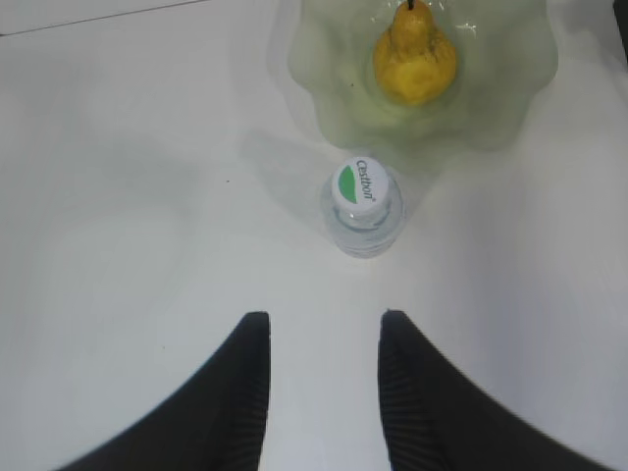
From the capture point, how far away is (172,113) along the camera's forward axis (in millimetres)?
474

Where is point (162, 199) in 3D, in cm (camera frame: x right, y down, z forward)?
(-14.5, -1.9, 46.0)

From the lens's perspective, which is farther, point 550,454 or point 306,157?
point 306,157

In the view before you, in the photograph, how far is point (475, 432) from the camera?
0.230 feet

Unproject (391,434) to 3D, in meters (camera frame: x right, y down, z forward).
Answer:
(0.017, 0.047, 0.106)

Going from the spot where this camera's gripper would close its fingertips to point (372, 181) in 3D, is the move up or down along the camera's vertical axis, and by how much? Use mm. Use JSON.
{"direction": "up", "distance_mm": 53}

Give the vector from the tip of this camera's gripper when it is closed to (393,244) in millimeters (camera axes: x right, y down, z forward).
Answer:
(69, -9, 310)

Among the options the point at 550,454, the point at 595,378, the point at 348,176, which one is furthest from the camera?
the point at 595,378

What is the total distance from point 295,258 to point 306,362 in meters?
0.091

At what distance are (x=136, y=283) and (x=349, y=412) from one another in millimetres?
224

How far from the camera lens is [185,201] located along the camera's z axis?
45.8 cm

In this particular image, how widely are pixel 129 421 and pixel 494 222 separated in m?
0.367

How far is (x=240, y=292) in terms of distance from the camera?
17.25 inches

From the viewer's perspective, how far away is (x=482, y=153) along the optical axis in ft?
1.432

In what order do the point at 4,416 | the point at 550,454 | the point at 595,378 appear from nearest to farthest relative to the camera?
the point at 550,454 < the point at 595,378 < the point at 4,416

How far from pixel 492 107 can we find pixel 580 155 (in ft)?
0.284

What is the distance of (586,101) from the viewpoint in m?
0.434

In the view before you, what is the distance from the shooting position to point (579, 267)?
1.349ft

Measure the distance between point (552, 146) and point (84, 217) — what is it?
17.19 inches

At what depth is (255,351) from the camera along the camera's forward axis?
0.317 feet

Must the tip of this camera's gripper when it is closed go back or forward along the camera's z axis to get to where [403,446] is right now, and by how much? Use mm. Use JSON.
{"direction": "back", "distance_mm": 26}

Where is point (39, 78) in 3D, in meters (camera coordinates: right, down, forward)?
(-0.279, -0.143, 0.495)

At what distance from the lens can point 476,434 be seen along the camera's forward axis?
70 mm

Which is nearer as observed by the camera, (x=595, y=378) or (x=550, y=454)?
(x=550, y=454)

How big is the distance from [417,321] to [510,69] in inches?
9.26

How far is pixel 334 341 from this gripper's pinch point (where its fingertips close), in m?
0.311

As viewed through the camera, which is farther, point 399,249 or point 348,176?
point 399,249
